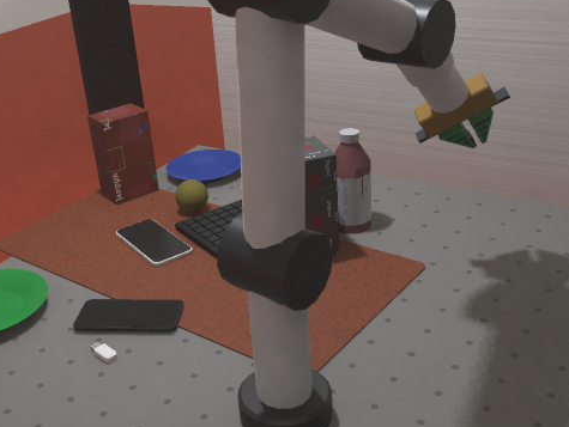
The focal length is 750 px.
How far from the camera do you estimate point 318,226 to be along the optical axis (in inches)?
43.43

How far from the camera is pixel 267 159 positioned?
26.52 inches

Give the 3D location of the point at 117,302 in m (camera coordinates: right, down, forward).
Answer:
(-0.232, 0.124, 1.037)

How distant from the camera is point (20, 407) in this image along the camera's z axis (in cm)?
86.3

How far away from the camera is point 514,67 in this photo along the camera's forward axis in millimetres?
1303

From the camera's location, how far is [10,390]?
891mm

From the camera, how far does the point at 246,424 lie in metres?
0.804

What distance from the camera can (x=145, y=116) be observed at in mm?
1316

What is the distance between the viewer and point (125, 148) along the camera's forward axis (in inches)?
51.59

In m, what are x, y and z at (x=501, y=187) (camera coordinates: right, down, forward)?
(0.389, -0.048, 1.407)

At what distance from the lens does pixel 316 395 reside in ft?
2.660
